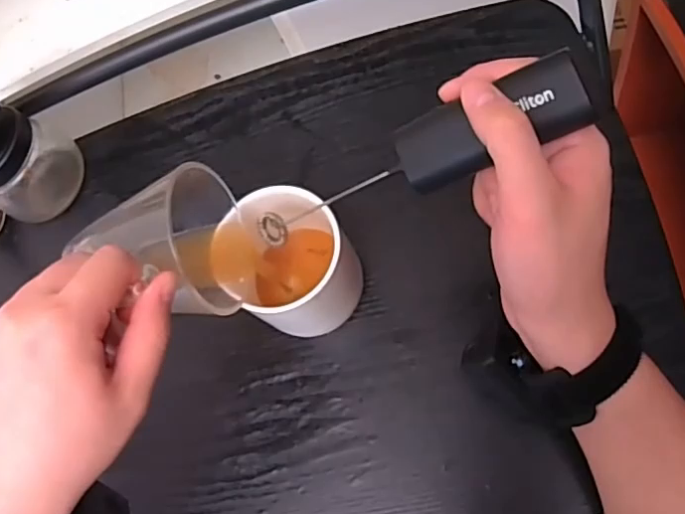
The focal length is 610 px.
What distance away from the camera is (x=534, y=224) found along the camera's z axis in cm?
24.2

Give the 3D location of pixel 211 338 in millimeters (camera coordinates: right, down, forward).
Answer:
(-96, 60, 441)

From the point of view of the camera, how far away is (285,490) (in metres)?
0.392

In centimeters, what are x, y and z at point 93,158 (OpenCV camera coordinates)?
(-22.3, -9.4, 51.9)

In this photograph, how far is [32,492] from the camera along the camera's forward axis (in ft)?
0.752

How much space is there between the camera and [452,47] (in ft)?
1.543

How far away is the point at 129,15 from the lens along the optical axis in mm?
546

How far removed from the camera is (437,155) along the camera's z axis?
0.285 metres

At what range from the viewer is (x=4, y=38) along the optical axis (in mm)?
592

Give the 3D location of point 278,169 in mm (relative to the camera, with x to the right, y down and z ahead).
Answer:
(-49, -68, 470)

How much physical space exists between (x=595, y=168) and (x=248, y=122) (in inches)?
12.20

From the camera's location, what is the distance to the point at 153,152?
505 mm

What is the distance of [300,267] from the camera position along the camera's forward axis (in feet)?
1.403
